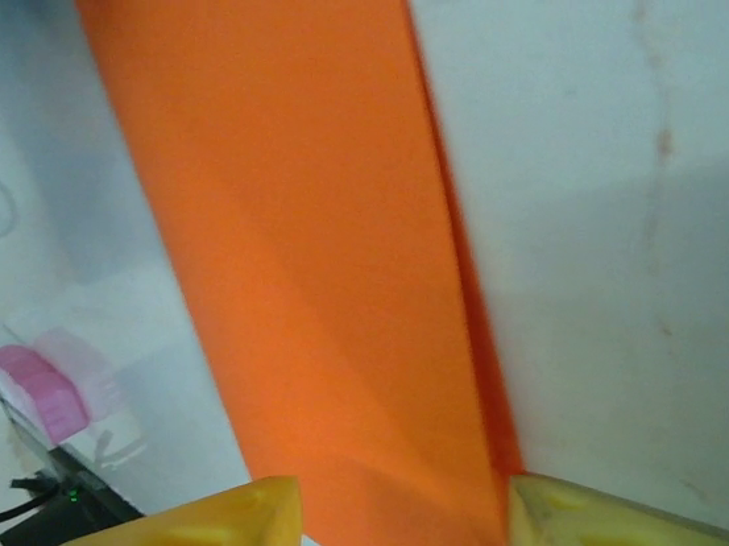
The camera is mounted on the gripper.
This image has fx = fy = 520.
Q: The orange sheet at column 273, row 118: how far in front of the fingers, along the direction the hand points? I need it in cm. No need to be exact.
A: 4 cm
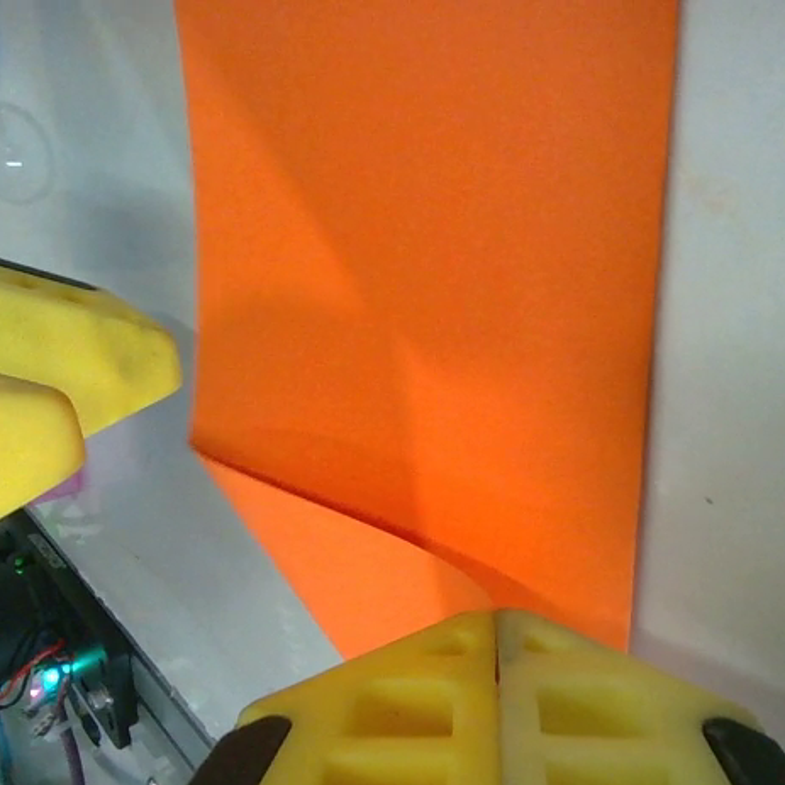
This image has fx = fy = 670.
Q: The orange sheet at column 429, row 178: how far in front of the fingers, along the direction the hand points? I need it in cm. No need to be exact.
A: 5 cm
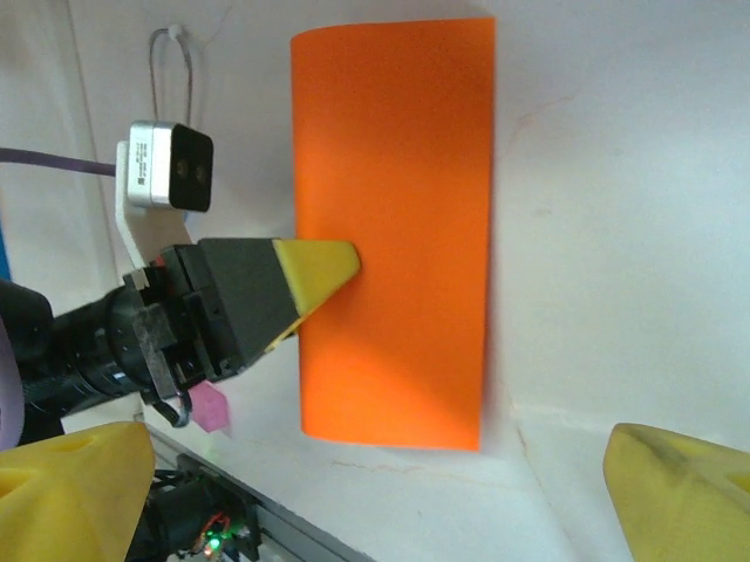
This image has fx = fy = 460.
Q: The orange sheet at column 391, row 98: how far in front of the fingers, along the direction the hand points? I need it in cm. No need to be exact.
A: 15 cm
